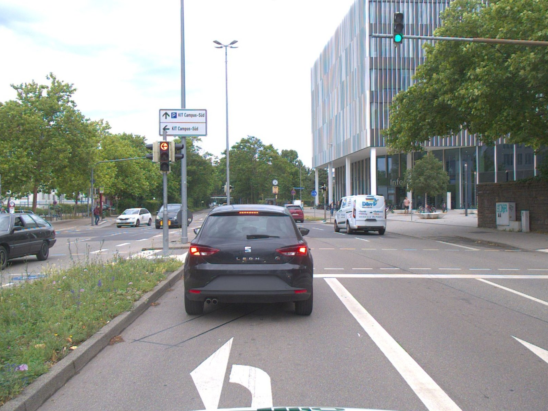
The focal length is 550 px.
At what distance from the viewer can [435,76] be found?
23.0m

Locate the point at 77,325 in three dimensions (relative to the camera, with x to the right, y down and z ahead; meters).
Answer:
(-2.18, 1.27, 6.14)

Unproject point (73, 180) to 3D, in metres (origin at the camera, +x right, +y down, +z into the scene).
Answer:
(-22.27, -2.61, 61.27)

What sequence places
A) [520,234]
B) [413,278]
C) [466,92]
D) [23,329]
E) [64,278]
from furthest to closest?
1. [520,234]
2. [466,92]
3. [413,278]
4. [64,278]
5. [23,329]

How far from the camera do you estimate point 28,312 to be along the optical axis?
22.2 ft

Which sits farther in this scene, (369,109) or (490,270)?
(369,109)

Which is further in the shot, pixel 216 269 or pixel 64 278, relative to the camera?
pixel 64 278

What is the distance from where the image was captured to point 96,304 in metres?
6.87

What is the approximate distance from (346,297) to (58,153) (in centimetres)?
4225

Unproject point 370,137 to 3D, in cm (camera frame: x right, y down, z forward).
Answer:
(1233, -828, 7058)

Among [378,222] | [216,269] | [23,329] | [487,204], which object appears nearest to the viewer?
[23,329]

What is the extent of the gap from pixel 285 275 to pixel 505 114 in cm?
1644

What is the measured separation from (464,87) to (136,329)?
1790 centimetres

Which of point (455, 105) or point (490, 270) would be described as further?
point (455, 105)

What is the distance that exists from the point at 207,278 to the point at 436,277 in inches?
239

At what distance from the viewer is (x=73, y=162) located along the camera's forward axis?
4980 cm

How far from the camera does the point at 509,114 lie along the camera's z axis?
66.9ft

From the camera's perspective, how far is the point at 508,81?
69.9 ft

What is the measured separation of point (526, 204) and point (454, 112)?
5578 mm

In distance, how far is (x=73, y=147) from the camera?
48.0 meters

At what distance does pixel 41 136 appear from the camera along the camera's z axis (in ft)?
165

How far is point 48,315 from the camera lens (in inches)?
247

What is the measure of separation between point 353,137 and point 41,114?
43590mm
